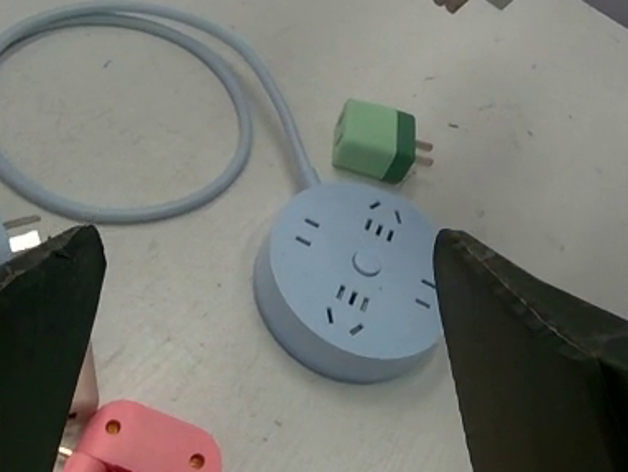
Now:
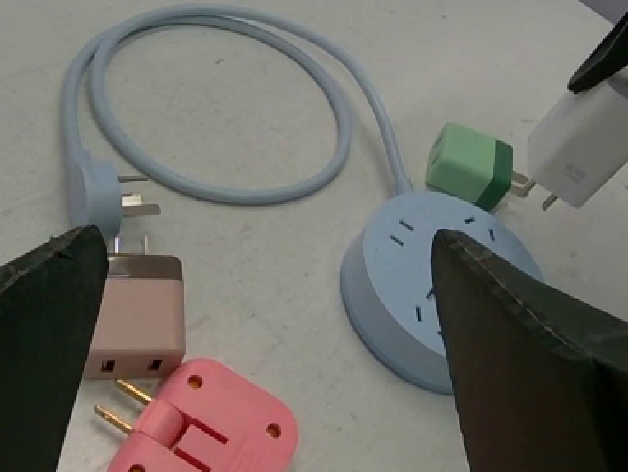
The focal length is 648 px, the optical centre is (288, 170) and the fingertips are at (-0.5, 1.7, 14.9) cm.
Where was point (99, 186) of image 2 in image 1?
out of view
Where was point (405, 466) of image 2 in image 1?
[331, 463]
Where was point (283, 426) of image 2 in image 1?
[206, 454]
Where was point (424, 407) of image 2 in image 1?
[346, 400]
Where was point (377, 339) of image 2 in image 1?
[293, 342]
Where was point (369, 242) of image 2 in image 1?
[275, 246]
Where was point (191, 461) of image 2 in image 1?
out of view
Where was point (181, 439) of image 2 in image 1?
out of view
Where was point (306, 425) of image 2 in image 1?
[231, 442]
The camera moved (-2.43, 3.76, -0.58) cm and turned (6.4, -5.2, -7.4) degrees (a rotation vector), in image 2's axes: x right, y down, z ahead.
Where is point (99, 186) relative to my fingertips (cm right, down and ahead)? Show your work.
In image 1: out of view, so can't triangulate
Estimated depth ≈ 27.7 cm
Right of the camera = (x - centre x) · depth / focal length = (99 - 288) · 27.7 / 648 = -8.1 cm
Down from the camera = (y - centre y) · depth / focal length = (186 - 170) · 27.7 / 648 = 0.7 cm
Offset = (right, down, depth) - fingertips = (-8.1, 0.7, 27.7) - (-0.5, 1.7, 14.9) = (-7.6, -1.0, 12.8) cm
Between the fingers? no
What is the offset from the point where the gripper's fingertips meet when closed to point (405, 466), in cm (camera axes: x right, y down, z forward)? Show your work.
In image 1: (331, 463)
Lens distortion: small
Corrected for the turn = (331, 463) rotated by (-6.4, 5.2, 7.4) degrees = (349, 565)
Parallax in y = 565 - 466 = 99 px
Pixels from centre = 565 - 170 = 395 px
Depth = (focal length · move down - pixels from centre · move ahead) / parallax = (648 · 3.76 - 395 · (-0.58)) / 99 = (2436.48 - (-229.1)) / 99 = 2665.58 / 99 = 26.9 cm
Right of the camera = (x - centre x) · depth / focal length = (405 - 288) · 26.9 / 648 = 4.9 cm
Down from the camera = (y - centre y) · depth / focal length = (466 - 170) · 26.9 / 648 = 12.3 cm
Offset = (right, down, depth) - fingertips = (4.9, 12.3, 26.9) - (-0.5, 1.7, 14.9) = (5.4, 10.6, 12.0) cm
Between the fingers? no
